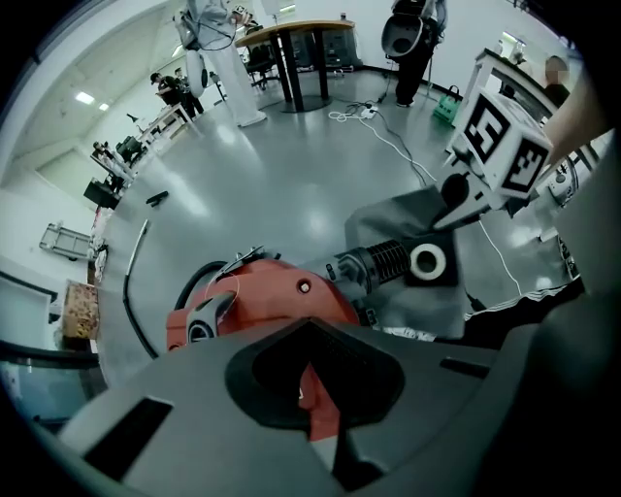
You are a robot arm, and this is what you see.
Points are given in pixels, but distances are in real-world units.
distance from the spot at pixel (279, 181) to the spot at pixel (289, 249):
0.410 m
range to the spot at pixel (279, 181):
0.755 m
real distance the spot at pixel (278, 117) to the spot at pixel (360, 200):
1.193 m
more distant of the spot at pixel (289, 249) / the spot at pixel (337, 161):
the spot at pixel (337, 161)
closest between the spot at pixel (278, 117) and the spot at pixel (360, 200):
the spot at pixel (360, 200)
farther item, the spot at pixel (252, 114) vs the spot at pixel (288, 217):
the spot at pixel (252, 114)
